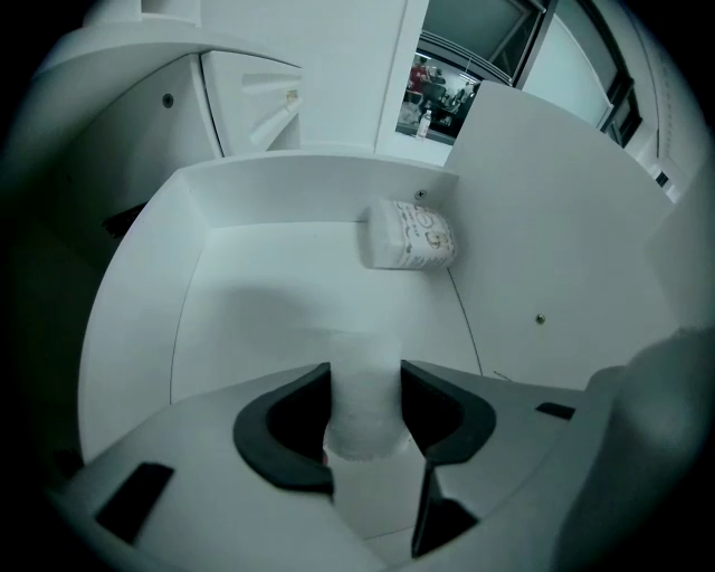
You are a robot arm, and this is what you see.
> Can you see whether the spot at column 355, row 256 or the wrapped packet at pixel column 410, row 235 is farther from the camera?
A. the wrapped packet at pixel column 410, row 235
B. the spot at column 355, row 256
B
> Camera-to-spot at column 458, row 264 range?
A. 119 mm
B. 183 mm
B
> camera to the spot at column 415, row 219 distance pls
A. 165 mm
B. 108 mm
A
> What is the true 3D distance from the spot at column 456, row 265 to the wrapped packet at pixel column 410, row 235?
A. 39 mm
B. 28 mm
C. 78 mm
D. 55 mm
C
> What's the depth to the spot at column 399, row 192?
A. 179 mm
B. 86 mm
C. 375 mm
A
